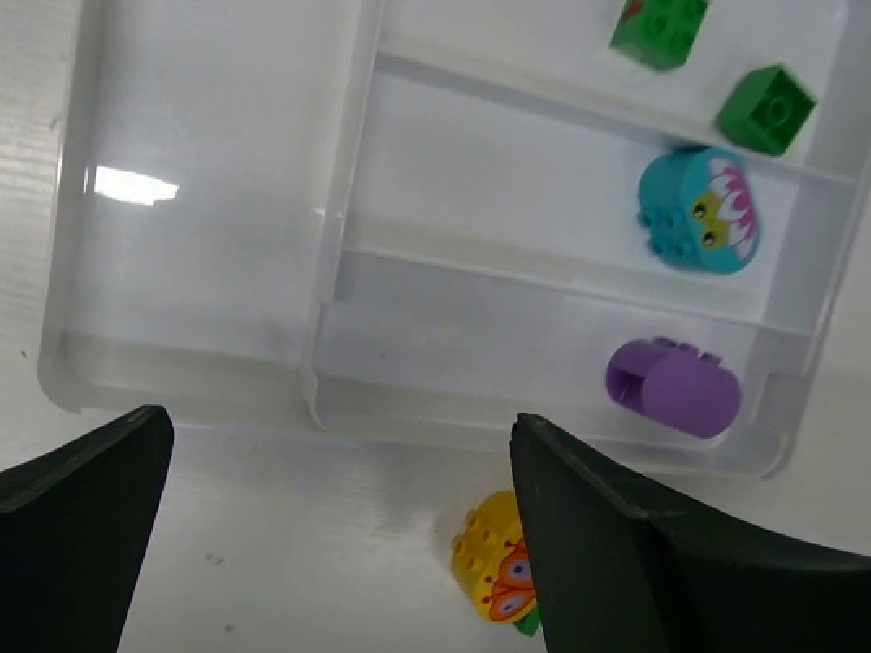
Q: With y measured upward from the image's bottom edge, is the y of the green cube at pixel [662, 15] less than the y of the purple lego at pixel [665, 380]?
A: no
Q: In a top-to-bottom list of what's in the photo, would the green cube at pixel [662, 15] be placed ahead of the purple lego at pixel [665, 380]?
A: yes
